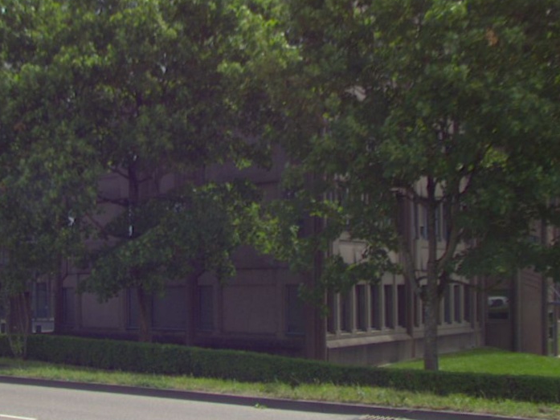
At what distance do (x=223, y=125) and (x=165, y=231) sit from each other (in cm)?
289

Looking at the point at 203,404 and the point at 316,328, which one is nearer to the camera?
the point at 203,404

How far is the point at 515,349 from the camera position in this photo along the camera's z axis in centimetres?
4104

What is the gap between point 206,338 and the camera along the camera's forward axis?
30.3 m

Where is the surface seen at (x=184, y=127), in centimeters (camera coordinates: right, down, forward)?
(-231, -196, 1967)

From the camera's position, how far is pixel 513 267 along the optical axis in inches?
665

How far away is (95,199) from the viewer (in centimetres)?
1847

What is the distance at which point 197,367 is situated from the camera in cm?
1993

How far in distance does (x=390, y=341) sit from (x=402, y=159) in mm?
17286

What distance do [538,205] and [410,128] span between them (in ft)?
9.20

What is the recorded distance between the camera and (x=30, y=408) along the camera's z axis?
11.1 metres

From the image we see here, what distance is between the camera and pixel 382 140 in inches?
680

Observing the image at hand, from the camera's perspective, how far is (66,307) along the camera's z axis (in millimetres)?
34690

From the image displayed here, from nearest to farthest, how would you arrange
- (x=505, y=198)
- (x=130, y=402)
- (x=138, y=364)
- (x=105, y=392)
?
1. (x=130, y=402)
2. (x=105, y=392)
3. (x=505, y=198)
4. (x=138, y=364)

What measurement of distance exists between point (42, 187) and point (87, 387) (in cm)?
639

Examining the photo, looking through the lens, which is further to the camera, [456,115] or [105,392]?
[456,115]

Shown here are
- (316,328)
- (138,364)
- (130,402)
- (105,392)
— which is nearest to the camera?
(130,402)

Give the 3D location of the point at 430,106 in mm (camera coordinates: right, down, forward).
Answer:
(2614, -1802, 15908)

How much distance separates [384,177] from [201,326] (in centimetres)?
1482

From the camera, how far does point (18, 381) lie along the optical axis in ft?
47.6

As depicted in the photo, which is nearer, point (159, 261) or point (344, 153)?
point (344, 153)

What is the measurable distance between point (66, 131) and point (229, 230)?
4.59 m

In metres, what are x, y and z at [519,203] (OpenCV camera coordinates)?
(4.34, -0.06, 16.60)
